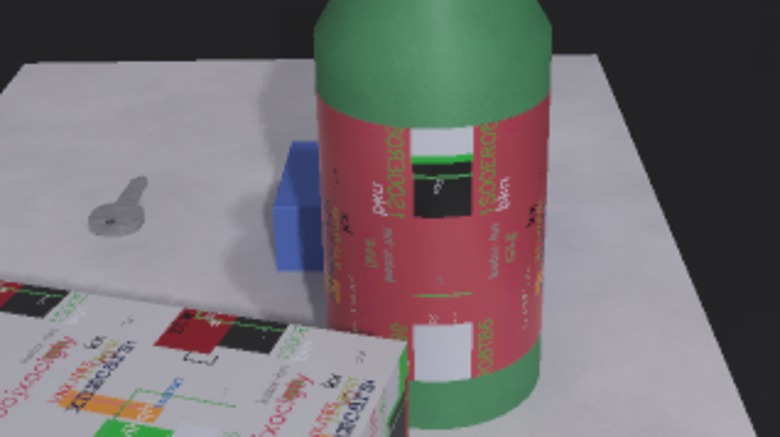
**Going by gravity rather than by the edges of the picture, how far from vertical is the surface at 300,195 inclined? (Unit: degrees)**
About 89°

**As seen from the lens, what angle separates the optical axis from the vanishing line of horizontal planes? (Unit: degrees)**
About 28°

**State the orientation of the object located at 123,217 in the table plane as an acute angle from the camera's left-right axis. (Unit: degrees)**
About 83°

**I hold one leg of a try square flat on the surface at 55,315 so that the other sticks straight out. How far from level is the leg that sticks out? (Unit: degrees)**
About 90°

